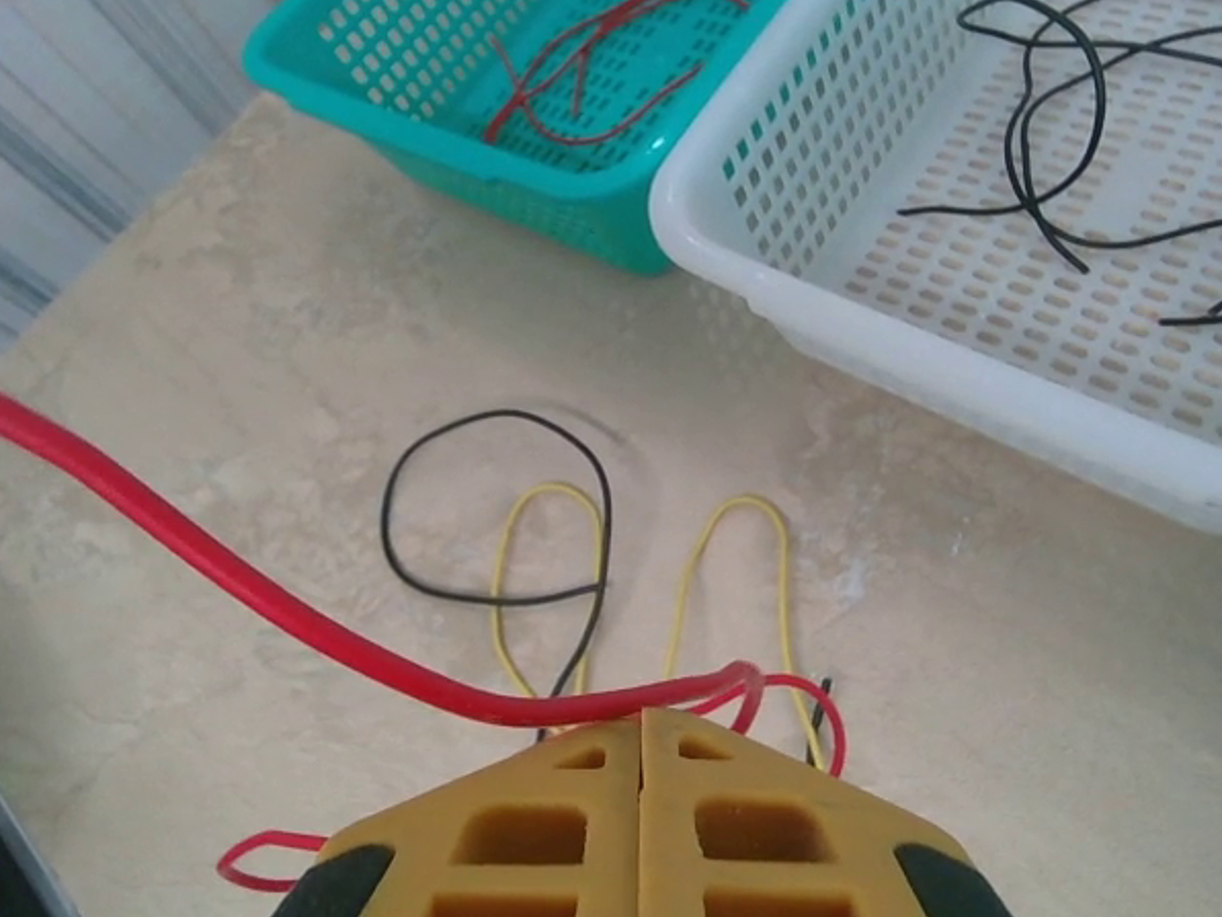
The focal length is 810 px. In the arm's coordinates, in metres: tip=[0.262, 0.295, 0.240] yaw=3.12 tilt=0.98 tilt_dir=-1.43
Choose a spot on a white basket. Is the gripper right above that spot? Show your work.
White basket: pixel (864, 107)
Where the gripper would land: (800, 845)
Error right in the picture ≈ 0.059 m
Error up in the picture ≈ 0.295 m
Picture right, in the arm's axes = (cos(yaw), sin(yaw)) = (cos(3.12), sin(3.12)) = (-1.000, 0.022)
Picture up, in the arm's axes = (-sin(yaw), cos(yaw)) = (-0.022, -1.000)
Move = error right · picture right + error up · picture up = 0.059 · (-1.000, 0.022) + 0.295 · (-0.022, -1.000) = (-0.065, -0.294) m
Target = tip + move = (0.262, 0.295) + (-0.065, -0.294) = (0.197, 0.001) m
Length of the move = √((-0.065)² + (-0.294)²) = 0.301 m
Lined up (within 0.02 m)? 0.301 ≥ 0.02, so no
